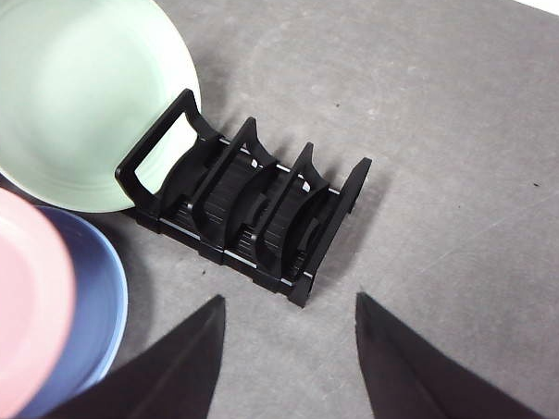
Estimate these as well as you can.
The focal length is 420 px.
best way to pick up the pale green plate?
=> pinch it by the rim
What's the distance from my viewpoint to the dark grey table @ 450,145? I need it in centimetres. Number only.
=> 45.0
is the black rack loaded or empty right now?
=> The rack is empty, with nothing in its slots.
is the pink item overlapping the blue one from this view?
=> yes, it covers part of it
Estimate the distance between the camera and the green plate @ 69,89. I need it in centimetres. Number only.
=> 35.5
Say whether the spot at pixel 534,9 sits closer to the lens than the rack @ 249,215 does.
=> no
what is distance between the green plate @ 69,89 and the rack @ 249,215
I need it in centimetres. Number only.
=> 18.4
